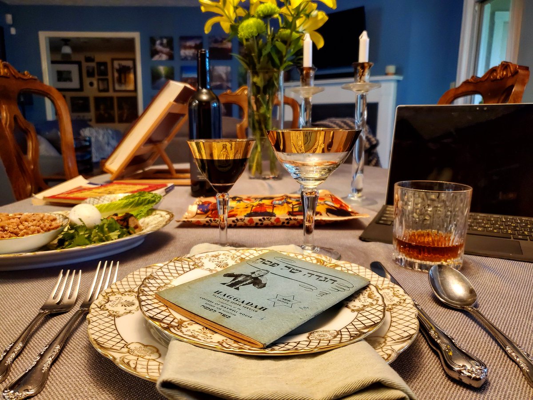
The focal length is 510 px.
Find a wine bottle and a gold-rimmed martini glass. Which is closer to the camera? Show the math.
Wine bottle: pixel (202, 122), depth ≈ 95.5 cm
Gold-rimmed martini glass: pixel (312, 167), depth ≈ 62.9 cm
Compare the depths: 62.9 < 95.5
Closer to the camera: gold-rimmed martini glass
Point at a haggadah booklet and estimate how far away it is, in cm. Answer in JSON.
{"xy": [261, 296], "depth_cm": 46.9}
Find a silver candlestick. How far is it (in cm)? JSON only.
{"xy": [362, 125], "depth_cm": 95.8}
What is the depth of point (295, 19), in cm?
100.7
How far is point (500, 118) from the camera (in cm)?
78.4
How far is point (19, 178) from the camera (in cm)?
120.5
